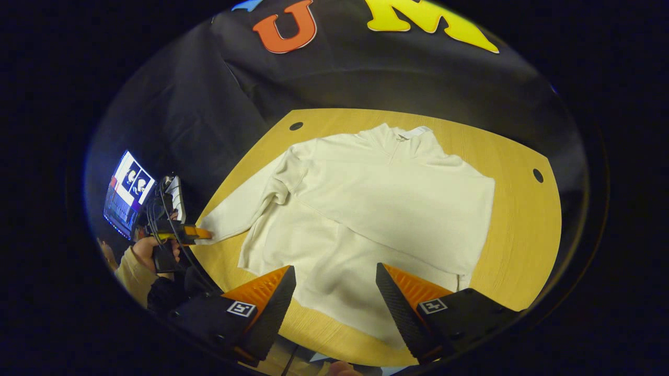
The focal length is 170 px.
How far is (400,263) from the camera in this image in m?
0.209

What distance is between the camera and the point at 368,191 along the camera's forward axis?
13.21 inches

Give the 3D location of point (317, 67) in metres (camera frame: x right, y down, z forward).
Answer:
(-0.066, -0.512, 0.444)

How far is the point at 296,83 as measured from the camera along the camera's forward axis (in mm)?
558

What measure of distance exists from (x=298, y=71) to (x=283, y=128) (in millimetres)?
287

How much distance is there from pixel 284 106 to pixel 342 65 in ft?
1.439

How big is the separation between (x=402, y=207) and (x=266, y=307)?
27.5 centimetres

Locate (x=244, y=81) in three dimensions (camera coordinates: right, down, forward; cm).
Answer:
(-49.2, -67.4, 60.9)

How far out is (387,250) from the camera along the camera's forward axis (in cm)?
22.5

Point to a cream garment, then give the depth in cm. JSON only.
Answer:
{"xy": [386, 208], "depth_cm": 29.6}

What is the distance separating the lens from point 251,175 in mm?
493

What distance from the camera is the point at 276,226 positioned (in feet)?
1.068

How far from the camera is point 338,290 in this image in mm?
204

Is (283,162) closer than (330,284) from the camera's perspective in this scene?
No

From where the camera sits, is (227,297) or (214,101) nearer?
(227,297)

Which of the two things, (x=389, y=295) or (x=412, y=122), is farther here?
(x=412, y=122)

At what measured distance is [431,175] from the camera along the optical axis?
30.8cm

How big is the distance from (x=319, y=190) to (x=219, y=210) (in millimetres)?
346
